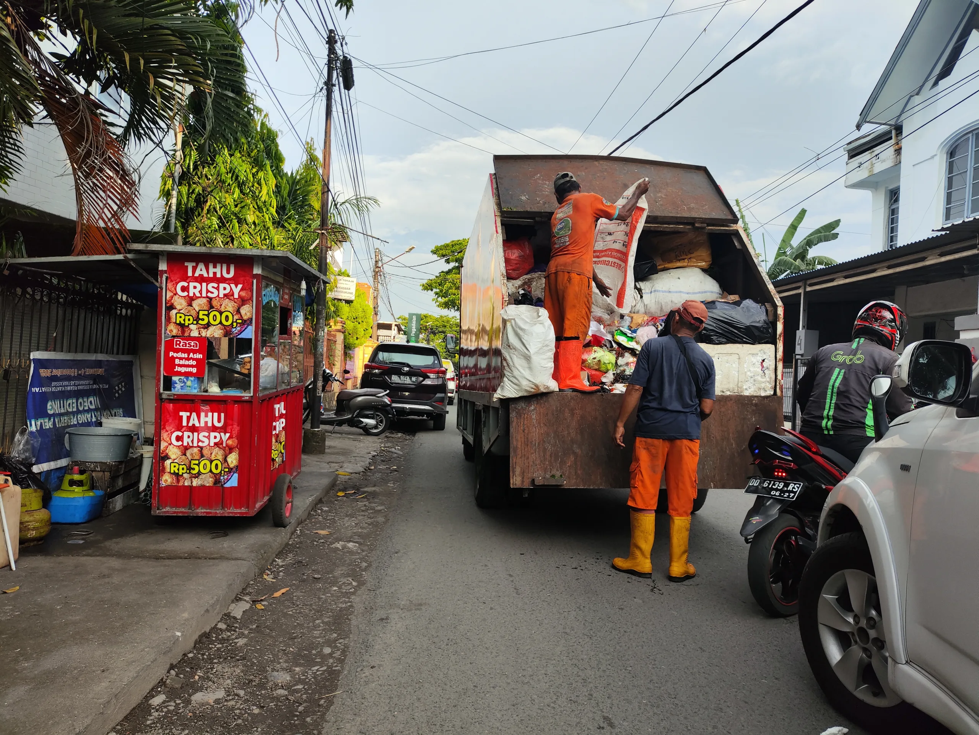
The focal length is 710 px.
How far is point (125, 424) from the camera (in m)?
6.574
